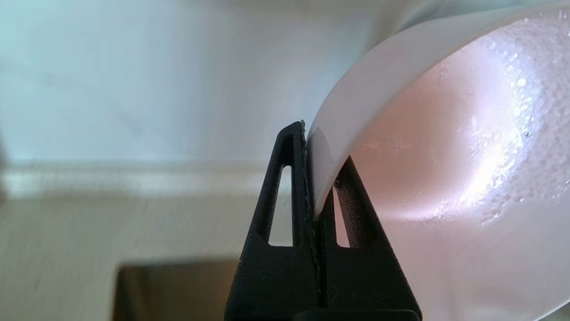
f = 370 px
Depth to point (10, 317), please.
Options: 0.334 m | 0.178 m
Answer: 0.334 m
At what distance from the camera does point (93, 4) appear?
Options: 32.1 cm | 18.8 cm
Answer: 32.1 cm
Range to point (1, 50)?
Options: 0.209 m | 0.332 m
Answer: 0.332 m
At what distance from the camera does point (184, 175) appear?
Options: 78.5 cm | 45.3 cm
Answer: 45.3 cm
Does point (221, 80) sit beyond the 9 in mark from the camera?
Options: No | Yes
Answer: Yes
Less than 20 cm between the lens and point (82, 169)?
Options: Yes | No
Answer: No
